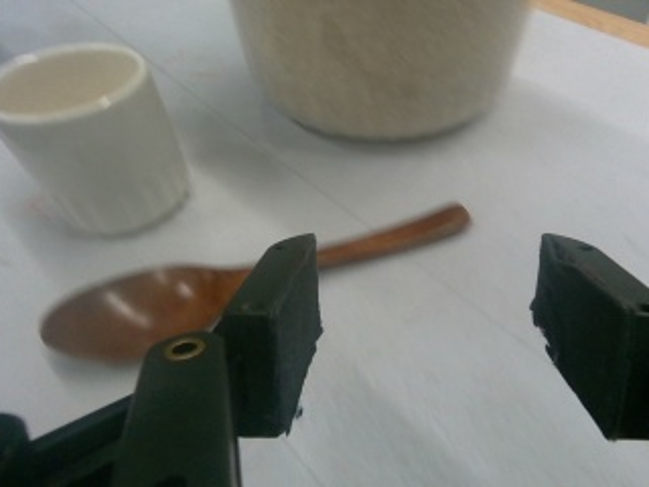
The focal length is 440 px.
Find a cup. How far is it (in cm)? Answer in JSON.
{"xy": [74, 132], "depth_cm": 17.0}
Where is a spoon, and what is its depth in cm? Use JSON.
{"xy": [157, 303], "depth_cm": 18.3}
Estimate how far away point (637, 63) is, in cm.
34.0
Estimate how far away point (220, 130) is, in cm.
27.7
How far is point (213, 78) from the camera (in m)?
0.320
